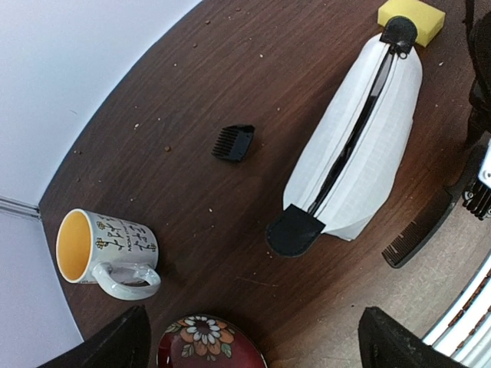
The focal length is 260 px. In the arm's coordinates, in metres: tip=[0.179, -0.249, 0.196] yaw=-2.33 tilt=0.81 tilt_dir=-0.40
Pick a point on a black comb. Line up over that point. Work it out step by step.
Black comb: pixel (232, 145)
Where the gripper would land: (314, 292)
Error right in the picture ≈ -0.094 m
Error up in the picture ≈ 0.184 m
Picture right, in the arm's axes = (cos(yaw), sin(yaw)) = (cos(-2.33), sin(-2.33)) = (-0.688, -0.725)
Picture up, in the arm's axes = (-sin(yaw), cos(yaw)) = (0.725, -0.688)
Move = error right × picture right + error up × picture up = -0.094 × (-0.688, -0.725) + 0.184 × (0.725, -0.688) = (0.198, -0.058) m
Goal = tip + move = (0.179, -0.249) + (0.198, -0.058) = (0.377, -0.307) m
Distance to move = √(0.198² + (-0.058)²) = 0.206 m
Lined up already (within 0.02 m)? 0.206 ≥ 0.02, so no
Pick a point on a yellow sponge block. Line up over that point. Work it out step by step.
Yellow sponge block: pixel (428, 19)
Where the gripper would land: (314, 292)
Error right in the picture ≈ 0.213 m
Error up in the picture ≈ 0.337 m
Picture right, in the arm's axes = (cos(yaw), sin(yaw)) = (cos(-2.33), sin(-2.33)) = (-0.688, -0.725)
Picture up, in the arm's axes = (-sin(yaw), cos(yaw)) = (0.725, -0.688)
Move = error right × picture right + error up × picture up = 0.213 × (-0.688, -0.725) + 0.337 × (0.725, -0.688) = (0.098, -0.386) m
Goal = tip + move = (0.179, -0.249) + (0.098, -0.386) = (0.277, -0.635) m
Distance to move = √(0.098² + (-0.386)²) = 0.398 m
Lined up already (within 0.02 m)? 0.398 ≥ 0.02, so no
